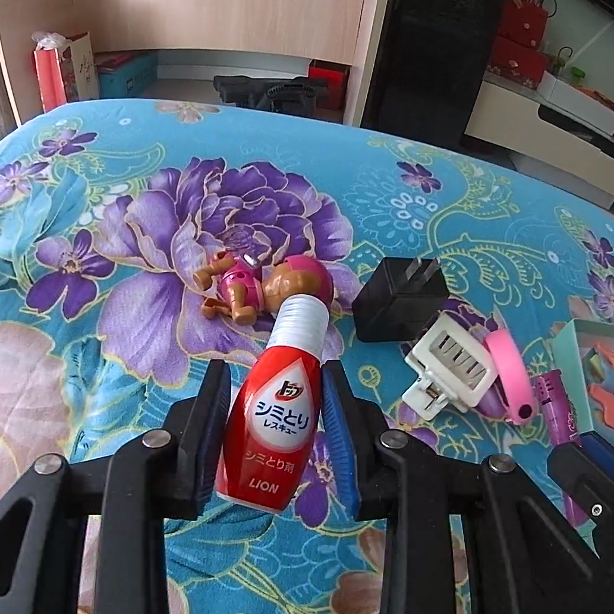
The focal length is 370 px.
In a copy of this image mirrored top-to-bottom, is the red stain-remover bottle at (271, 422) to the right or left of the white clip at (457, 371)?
Left.
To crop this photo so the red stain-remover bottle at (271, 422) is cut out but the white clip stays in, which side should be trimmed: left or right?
Left.
